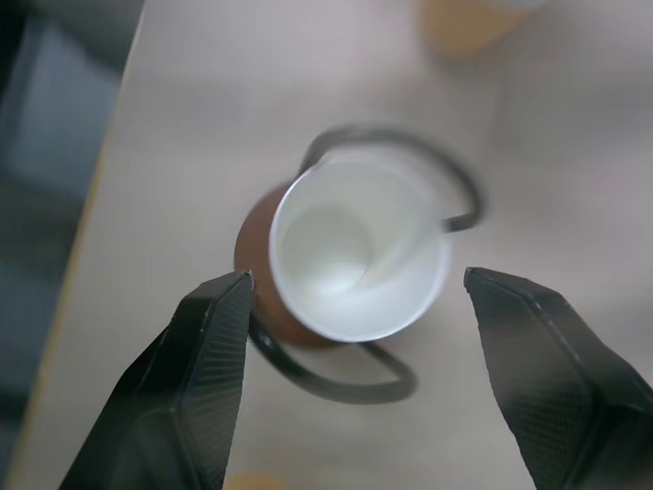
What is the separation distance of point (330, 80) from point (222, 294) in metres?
0.218

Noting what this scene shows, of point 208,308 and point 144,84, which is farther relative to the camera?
point 144,84

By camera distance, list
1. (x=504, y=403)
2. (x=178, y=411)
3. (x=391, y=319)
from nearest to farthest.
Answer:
1. (x=178, y=411)
2. (x=504, y=403)
3. (x=391, y=319)

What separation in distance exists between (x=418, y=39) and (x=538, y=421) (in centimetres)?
26.7

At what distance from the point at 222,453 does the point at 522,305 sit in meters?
0.063

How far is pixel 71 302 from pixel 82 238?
39 mm

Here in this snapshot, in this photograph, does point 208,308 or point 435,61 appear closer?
point 208,308

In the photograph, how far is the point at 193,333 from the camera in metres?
0.069

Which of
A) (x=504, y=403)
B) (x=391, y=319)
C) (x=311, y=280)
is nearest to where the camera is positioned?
(x=504, y=403)

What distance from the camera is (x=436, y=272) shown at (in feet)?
0.560

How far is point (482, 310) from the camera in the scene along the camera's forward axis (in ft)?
0.309

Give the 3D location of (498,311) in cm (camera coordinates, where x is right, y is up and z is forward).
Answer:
(3.8, -1.4, 8.5)

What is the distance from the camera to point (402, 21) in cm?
27.2

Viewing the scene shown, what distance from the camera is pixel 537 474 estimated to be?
0.071 m

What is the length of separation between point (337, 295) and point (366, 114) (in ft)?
0.391

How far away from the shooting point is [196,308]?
74 mm

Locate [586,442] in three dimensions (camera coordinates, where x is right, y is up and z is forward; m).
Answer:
(0.040, -0.030, 0.060)

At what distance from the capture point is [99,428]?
57 millimetres

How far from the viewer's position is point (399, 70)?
0.887 ft

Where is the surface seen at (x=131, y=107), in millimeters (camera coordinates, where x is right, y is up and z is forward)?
(-117, 84, 246)

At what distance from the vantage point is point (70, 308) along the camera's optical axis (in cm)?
23.7

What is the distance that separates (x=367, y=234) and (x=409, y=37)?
0.140 meters

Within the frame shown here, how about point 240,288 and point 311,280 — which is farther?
point 311,280
